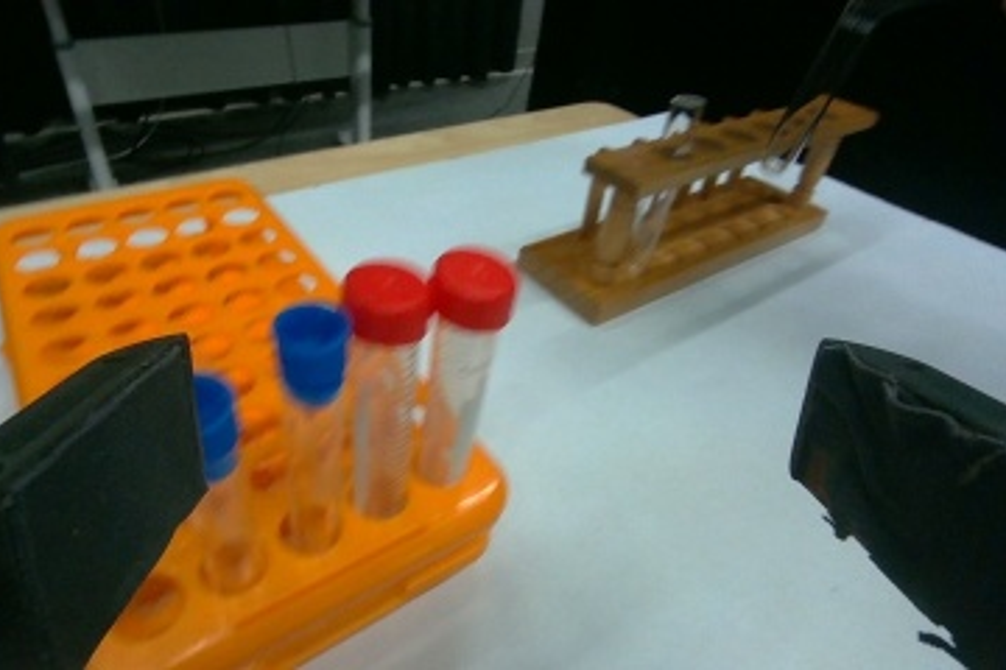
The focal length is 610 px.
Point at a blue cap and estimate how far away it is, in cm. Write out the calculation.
Location: (314, 328)
Edges: (312, 305), (312, 403)
Size in pixels = 403 - 305 = 98 px
Actual size ~ 2.1 cm
Distance from the camera = focal length * actual size / size in pixels = 610 * 2.1 / 98 = 13.1 cm
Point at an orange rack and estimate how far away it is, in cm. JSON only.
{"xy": [132, 269], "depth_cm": 26.1}
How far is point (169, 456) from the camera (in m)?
0.079
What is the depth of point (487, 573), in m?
0.217
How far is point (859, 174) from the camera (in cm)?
90.5
